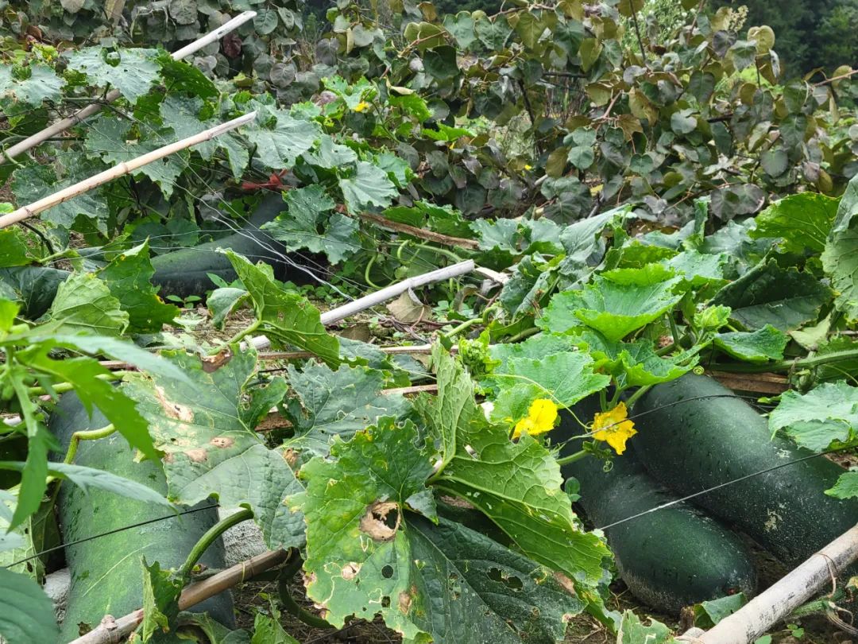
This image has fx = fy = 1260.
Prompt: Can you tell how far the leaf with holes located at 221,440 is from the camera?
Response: approx. 1.64 metres

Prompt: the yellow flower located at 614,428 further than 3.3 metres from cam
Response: no

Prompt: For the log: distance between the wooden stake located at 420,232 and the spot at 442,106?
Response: approx. 0.85 metres

